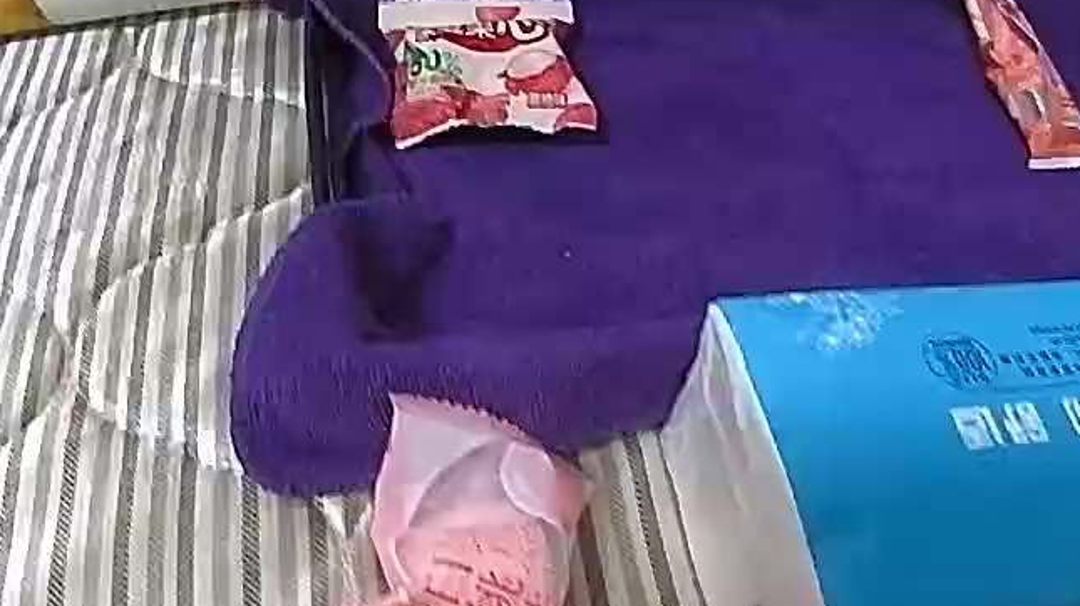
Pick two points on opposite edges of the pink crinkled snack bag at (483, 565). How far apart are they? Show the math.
Physical size ≈ 4.3 cm
Opposite edges: (370, 531), (565, 591)
Size in pixels = sqrt((565 - 370)^2 + (591 - 531)^2) = 204 px
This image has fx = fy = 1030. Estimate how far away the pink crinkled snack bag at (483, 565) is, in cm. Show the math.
Depth = focal length * physical size / size in pixels = 1030 * 4.3 / 204 = 21.7 cm
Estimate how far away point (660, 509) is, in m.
0.245
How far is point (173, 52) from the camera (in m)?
0.343
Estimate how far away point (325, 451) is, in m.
0.228
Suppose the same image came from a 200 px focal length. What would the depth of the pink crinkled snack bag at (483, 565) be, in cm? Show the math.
Depth = focal length * physical size / size in pixels = 200 * 4.3 / 204 = 4.2 cm
